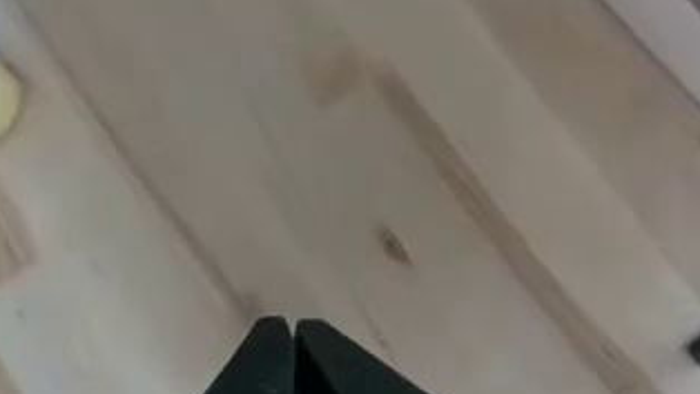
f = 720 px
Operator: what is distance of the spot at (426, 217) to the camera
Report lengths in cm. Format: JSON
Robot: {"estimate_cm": 33}
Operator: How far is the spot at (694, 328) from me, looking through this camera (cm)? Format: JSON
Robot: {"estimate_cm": 33}
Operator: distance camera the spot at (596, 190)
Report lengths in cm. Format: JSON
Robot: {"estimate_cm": 34}
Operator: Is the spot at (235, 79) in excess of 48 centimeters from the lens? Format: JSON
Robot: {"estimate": false}
